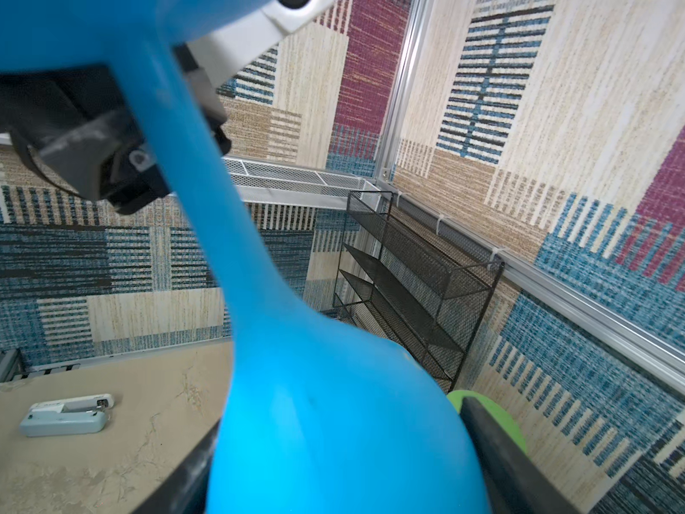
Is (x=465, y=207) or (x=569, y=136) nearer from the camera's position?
(x=569, y=136)

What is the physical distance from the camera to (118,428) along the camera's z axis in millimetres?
503

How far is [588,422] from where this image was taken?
397 mm

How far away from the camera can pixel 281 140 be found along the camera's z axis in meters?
0.630

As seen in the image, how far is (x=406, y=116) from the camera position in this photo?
690 mm

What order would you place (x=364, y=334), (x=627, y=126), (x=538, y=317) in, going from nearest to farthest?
(x=364, y=334)
(x=627, y=126)
(x=538, y=317)

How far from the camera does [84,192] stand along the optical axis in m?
0.117

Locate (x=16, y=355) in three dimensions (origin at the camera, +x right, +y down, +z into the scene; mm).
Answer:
(-624, 177, 591)

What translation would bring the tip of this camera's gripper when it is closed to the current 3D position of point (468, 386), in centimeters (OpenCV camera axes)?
(25.0, 19.3, 47.6)

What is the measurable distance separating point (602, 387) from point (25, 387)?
92.0 centimetres

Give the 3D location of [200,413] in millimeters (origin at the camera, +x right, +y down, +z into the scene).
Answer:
(-259, 269, 550)

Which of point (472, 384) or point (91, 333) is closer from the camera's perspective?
point (472, 384)

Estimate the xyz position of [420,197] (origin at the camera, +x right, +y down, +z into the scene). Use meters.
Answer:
(0.182, -0.129, 0.657)

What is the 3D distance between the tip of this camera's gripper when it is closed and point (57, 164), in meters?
0.121

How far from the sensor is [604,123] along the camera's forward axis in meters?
0.355

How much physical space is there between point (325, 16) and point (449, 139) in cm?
33.2

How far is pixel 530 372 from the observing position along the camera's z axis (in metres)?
0.465

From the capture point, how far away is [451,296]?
0.424 metres

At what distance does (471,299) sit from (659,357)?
279 millimetres

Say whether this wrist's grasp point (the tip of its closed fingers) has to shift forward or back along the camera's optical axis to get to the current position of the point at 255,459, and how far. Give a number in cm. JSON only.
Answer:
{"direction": "back", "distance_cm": 3.7}

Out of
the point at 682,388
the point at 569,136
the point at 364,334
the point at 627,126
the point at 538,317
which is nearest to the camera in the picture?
the point at 364,334

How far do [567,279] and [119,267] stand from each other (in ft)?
2.644

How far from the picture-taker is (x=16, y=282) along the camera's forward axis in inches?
21.58

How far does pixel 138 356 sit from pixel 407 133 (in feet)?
2.520

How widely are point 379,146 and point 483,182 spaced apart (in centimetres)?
30.9

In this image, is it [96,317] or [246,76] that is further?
[96,317]

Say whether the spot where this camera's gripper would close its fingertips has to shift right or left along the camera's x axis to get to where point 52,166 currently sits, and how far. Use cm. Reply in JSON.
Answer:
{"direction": "left", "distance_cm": 9.6}
